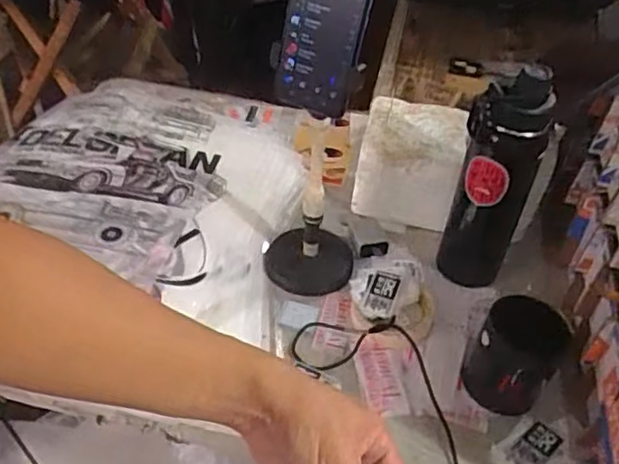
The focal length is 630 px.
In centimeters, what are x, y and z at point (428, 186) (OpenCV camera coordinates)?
(15.4, -5.9, 81.9)

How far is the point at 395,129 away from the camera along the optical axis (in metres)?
0.831

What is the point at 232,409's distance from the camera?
41.4 centimetres

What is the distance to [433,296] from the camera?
29.69 inches

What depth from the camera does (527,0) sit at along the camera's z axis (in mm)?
1446

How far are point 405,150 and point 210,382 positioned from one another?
482mm

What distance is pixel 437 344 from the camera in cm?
72.9

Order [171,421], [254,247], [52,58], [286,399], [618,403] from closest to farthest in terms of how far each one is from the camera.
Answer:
[286,399], [618,403], [171,421], [254,247], [52,58]

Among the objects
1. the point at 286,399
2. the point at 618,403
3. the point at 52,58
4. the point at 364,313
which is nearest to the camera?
the point at 286,399

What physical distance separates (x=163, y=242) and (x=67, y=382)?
40.0 centimetres

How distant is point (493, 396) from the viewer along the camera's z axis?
659 millimetres

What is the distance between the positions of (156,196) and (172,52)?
6.313 feet

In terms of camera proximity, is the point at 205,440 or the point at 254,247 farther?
the point at 254,247

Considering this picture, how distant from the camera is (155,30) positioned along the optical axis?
8.882 feet

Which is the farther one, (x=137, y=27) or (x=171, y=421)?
(x=137, y=27)

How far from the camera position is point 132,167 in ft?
2.911

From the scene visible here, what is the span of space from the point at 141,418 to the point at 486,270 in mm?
463

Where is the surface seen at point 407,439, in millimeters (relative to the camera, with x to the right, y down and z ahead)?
(96, 202, 617)

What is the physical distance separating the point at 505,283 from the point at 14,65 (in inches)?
74.01

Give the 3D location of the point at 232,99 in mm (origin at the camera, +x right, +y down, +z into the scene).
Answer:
(-133, -230, 1098)

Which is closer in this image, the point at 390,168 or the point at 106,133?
the point at 390,168

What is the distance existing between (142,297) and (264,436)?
0.122m

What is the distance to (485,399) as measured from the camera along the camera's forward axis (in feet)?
2.179
